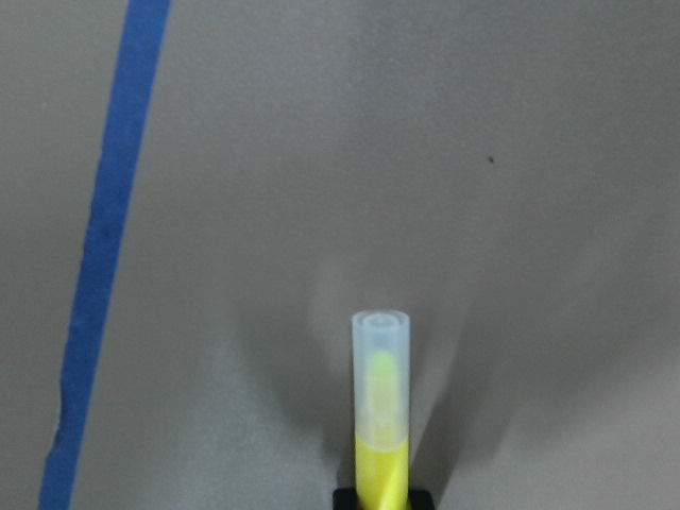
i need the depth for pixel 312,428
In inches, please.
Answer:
About 6.0 in.
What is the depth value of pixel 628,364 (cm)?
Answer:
The camera is 14.5 cm from pixel 628,364.
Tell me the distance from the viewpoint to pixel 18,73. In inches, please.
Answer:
I'd estimate 5.0 in.
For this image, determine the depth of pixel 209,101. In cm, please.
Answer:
Its depth is about 12.8 cm.
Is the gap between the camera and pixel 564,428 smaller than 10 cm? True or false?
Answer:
False.
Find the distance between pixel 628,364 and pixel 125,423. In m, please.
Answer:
Somewhere around 0.154 m.
